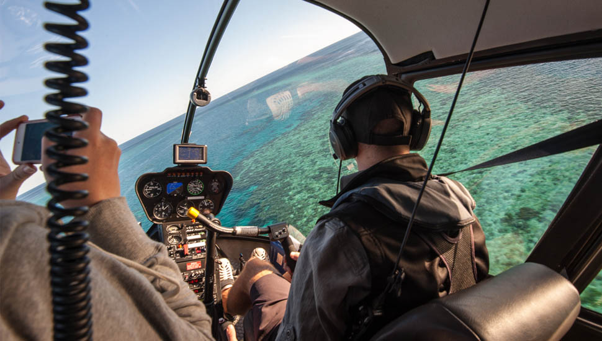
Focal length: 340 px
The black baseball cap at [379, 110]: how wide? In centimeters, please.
15 centimeters
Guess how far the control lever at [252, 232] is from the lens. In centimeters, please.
105 centimeters
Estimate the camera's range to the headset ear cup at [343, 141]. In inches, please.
28 inches
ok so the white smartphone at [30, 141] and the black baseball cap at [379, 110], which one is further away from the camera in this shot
The black baseball cap
